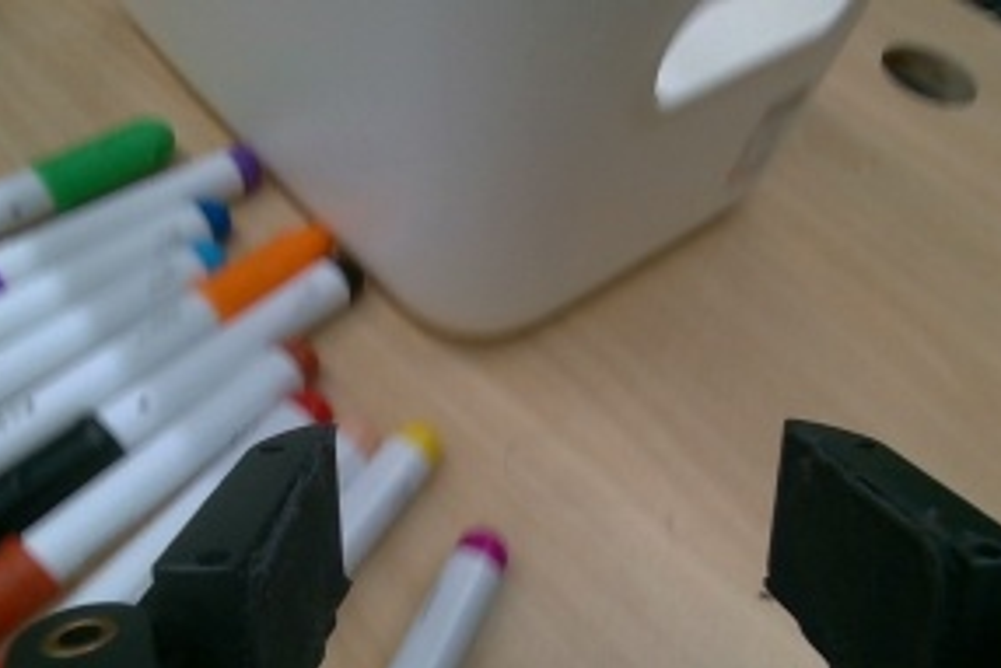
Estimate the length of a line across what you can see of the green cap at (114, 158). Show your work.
Real size ≈ 4.4 cm
Endpoints: (46, 188), (172, 134)
Apparent size = √((172 − 46)² + (188 − 134)²) = 137 px
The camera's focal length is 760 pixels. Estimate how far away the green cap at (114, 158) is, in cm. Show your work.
Depth = focal length × real size ÷ apparent size = 760 × 4.4 ÷ 137 = 24.4 cm
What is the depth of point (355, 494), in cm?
19.9
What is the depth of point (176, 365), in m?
0.209
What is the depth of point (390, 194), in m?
0.199
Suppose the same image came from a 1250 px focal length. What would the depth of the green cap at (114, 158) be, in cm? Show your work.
Depth = focal length × real size ÷ apparent size = 1250 × 4.4 ÷ 137 = 40.1 cm
